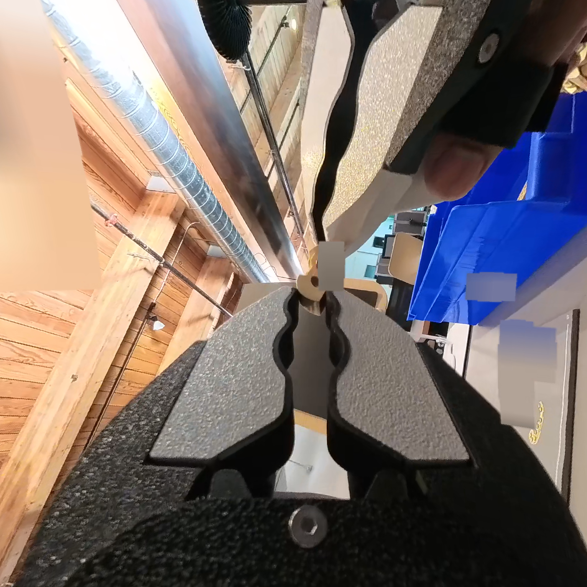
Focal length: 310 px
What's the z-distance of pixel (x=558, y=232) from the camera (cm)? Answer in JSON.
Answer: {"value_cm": 24.8}
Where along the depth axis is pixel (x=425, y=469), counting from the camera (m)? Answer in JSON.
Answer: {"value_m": 0.057}
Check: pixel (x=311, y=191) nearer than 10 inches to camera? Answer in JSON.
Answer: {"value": true}
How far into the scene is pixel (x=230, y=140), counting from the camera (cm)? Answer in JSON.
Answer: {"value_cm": 278.2}
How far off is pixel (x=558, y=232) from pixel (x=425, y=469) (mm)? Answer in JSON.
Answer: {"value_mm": 287}
